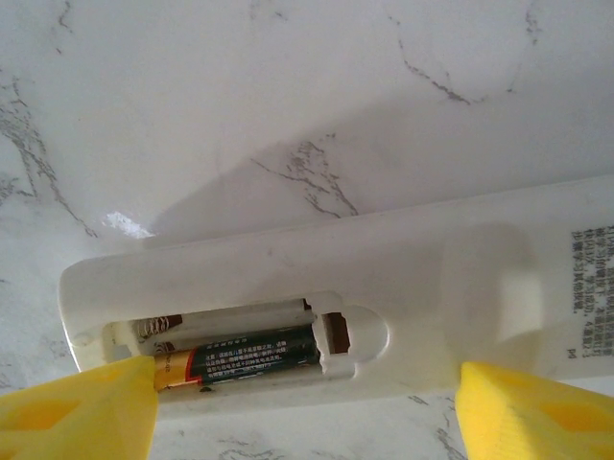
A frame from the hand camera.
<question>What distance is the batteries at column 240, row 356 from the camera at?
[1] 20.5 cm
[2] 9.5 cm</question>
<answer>2</answer>
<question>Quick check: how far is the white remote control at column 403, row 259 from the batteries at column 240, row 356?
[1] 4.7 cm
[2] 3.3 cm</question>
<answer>1</answer>
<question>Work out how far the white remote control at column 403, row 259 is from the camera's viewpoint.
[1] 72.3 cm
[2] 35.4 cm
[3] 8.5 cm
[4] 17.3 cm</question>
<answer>3</answer>
